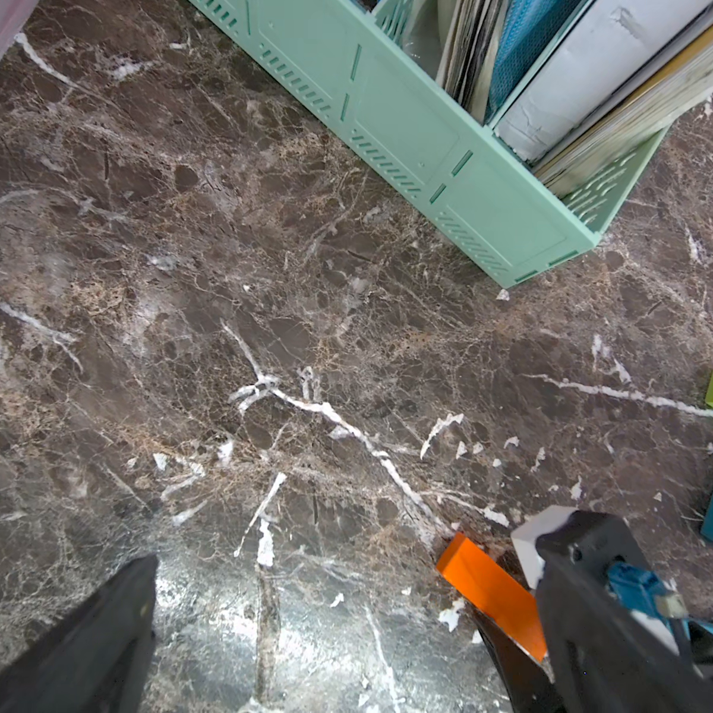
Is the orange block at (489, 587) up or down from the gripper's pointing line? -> down
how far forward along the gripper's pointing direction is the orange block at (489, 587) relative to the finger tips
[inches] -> 4.1 inches
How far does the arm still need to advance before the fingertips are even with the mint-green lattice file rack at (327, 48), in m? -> 0.219 metres
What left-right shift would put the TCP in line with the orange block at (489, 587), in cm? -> 9.2 centimetres right
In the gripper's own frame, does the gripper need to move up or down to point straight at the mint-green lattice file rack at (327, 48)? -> up
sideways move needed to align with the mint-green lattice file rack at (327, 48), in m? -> 0.011 metres left
